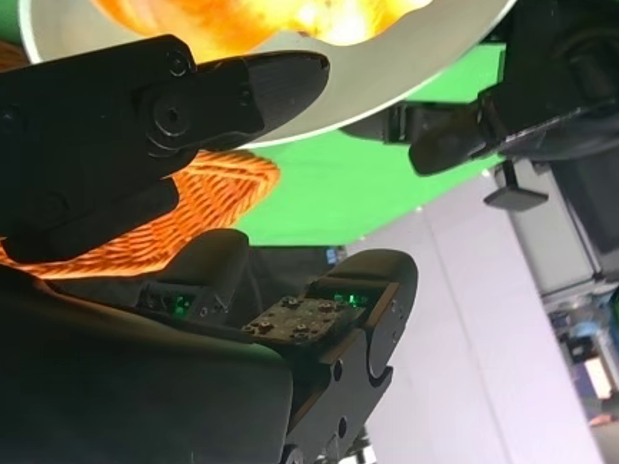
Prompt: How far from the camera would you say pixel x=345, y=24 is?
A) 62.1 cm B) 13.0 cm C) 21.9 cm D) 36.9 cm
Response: C

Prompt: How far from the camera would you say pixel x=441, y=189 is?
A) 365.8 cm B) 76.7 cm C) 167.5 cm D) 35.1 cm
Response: B

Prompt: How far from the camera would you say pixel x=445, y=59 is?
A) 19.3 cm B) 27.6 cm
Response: B

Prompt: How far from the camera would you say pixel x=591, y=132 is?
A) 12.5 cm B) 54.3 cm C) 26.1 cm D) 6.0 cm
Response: C

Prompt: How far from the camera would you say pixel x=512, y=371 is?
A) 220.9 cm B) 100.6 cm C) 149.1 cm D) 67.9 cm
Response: A

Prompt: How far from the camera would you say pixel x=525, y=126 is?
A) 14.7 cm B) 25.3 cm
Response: B

